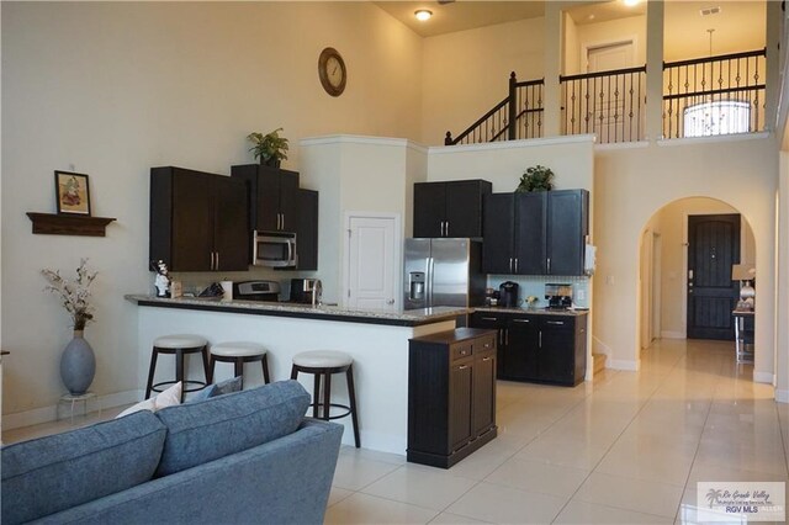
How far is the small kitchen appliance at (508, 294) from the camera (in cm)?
762.1
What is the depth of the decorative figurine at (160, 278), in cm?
560.7
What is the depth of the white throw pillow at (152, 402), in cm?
240.0
